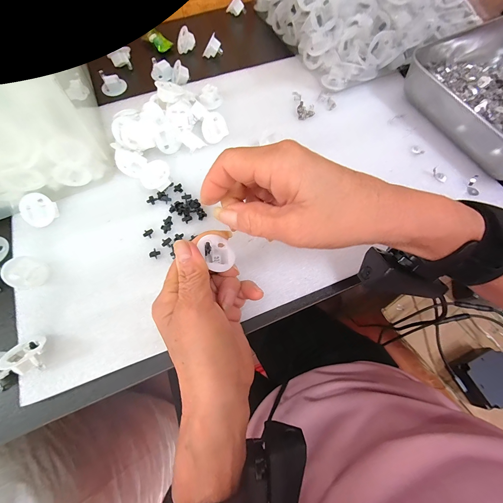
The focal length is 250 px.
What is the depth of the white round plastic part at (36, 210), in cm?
25.7
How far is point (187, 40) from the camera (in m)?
0.368
